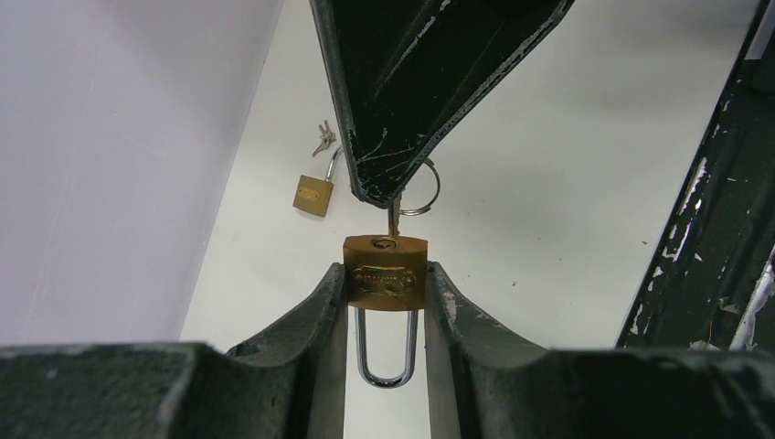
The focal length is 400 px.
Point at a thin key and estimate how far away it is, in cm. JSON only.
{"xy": [326, 134], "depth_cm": 59.8}
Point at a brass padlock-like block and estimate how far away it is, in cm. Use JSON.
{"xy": [386, 261], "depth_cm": 13.8}
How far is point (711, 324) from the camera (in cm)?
28.5
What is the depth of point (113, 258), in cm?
69.8
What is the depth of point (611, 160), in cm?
34.5
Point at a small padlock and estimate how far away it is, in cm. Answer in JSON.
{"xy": [315, 189], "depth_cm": 57.7}
